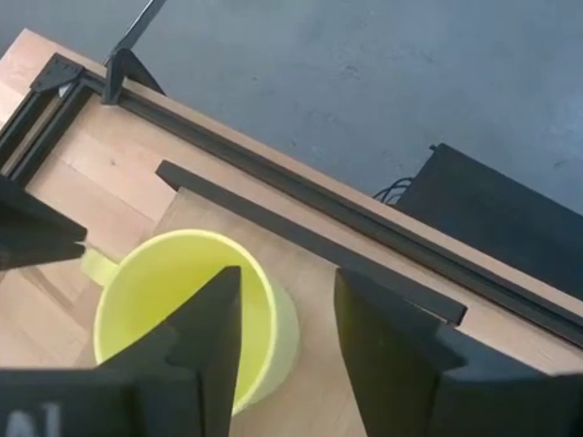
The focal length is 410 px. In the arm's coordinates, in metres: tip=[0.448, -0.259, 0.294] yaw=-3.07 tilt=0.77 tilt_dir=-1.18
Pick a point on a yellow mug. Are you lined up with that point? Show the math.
Yellow mug: pixel (143, 273)
Where the gripper would land if it went straight down: (352, 360)
Error right in the image ≈ -0.082 m
Error up in the image ≈ 0.028 m
Image right, in the arm's axes = (cos(yaw), sin(yaw)) = (cos(-3.07), sin(-3.07)) = (-0.997, -0.072)
Image up, in the arm's axes = (-sin(yaw), cos(yaw)) = (0.072, -0.997)
Move = error right · image right + error up · image up = -0.082 · (-0.997, -0.072) + 0.028 · (0.072, -0.997) = (0.084, -0.022) m
New position = tip + move = (0.448, -0.259) + (0.084, -0.022) = (0.532, -0.281) m
Distance to move = √(0.084² + (-0.022)²) = 0.087 m
Lined up (within 0.02 m)? 0.087 ≥ 0.02, so no
